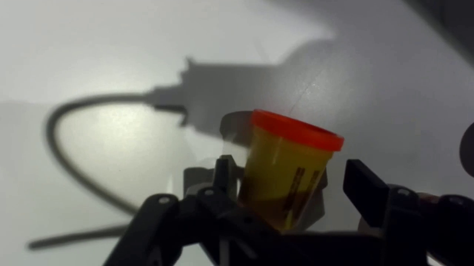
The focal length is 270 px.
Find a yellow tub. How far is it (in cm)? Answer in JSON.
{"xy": [284, 162], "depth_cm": 13.0}
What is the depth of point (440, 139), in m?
0.200
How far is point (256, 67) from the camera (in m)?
0.172
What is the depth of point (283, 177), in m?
0.132
